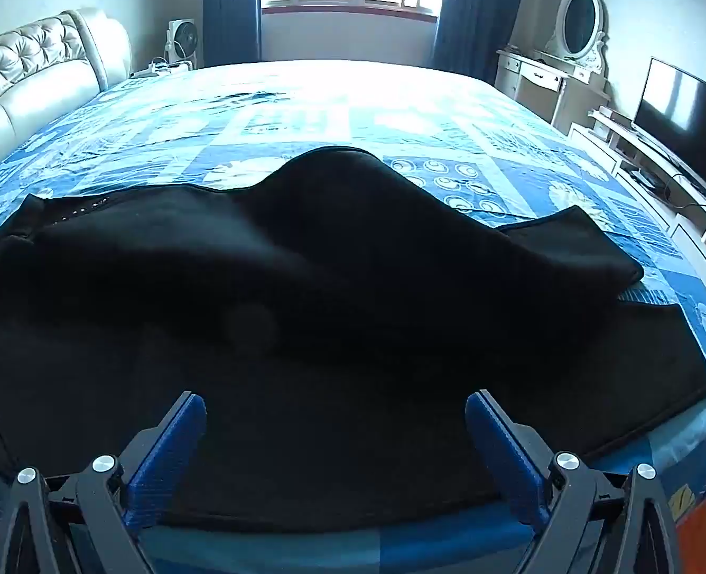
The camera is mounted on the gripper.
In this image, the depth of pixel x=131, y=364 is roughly 166 millimetres.
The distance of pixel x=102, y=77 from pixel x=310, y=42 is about 1896 millimetres.
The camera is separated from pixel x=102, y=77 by 959 millimetres.
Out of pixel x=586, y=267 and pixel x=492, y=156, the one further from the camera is pixel x=492, y=156.
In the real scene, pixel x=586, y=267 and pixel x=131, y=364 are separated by 351 millimetres, point to point.
